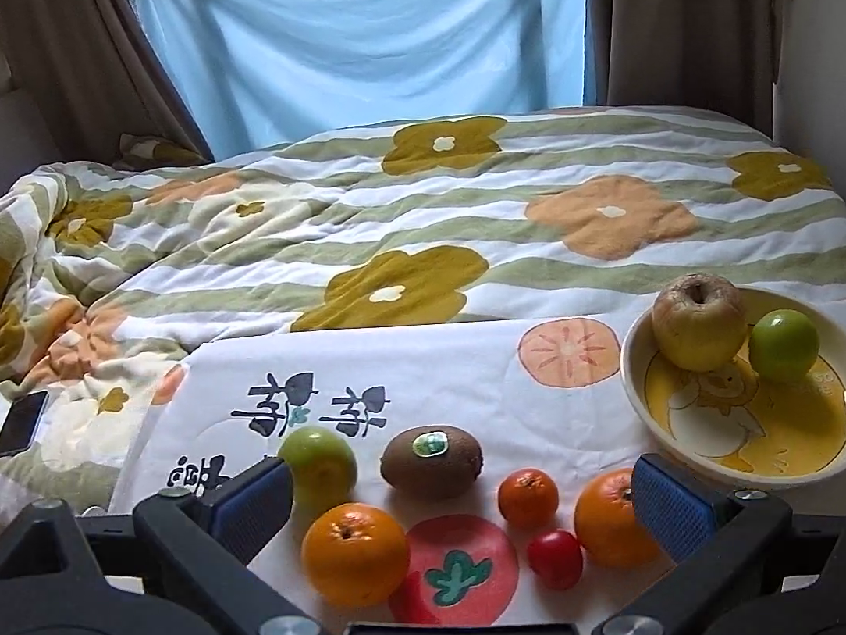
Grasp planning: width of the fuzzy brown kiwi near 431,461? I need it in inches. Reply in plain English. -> Around 2.5 inches across.
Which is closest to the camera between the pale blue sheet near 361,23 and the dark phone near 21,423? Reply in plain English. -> It's the dark phone.
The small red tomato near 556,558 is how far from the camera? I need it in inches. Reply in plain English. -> Approximately 11.8 inches.
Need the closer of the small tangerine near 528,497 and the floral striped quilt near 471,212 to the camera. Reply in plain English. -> The small tangerine sits closer.
